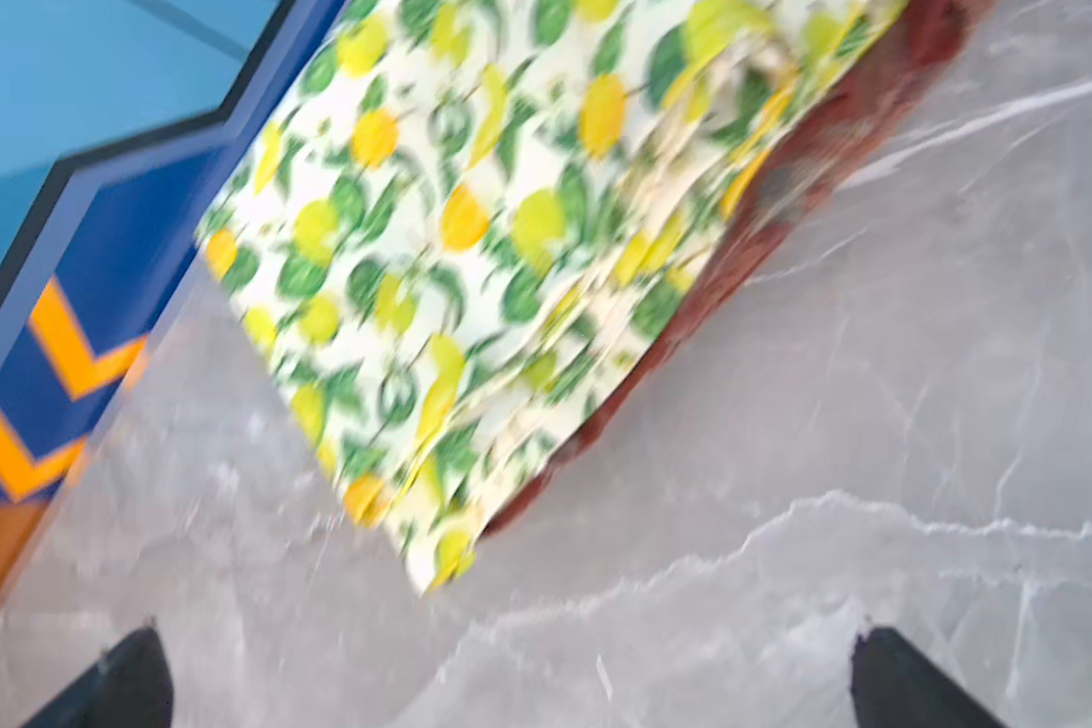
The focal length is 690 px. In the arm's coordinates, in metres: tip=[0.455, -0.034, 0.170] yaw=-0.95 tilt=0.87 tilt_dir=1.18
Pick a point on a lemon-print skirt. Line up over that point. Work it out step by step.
Lemon-print skirt: pixel (460, 233)
Where the gripper would land: (758, 539)
Error right in the picture ~ -0.077 m
Error up in the picture ~ 0.094 m
Picture right, in the arm's axes = (cos(yaw), sin(yaw)) = (cos(-0.95), sin(-0.95)) = (0.582, -0.813)
Picture up, in the arm's axes = (-sin(yaw), cos(yaw)) = (0.813, 0.582)
Move = error right * picture right + error up * picture up = -0.077 * (0.582, -0.813) + 0.094 * (0.813, 0.582) = (0.032, 0.117) m
Goal = tip + move = (0.455, -0.034) + (0.032, 0.117) = (0.487, 0.083) m
Length of the move = sqrt(0.032**2 + 0.117**2) = 0.121 m
Already lined up (within 0.02 m)? 0.121 >= 0.02, so no
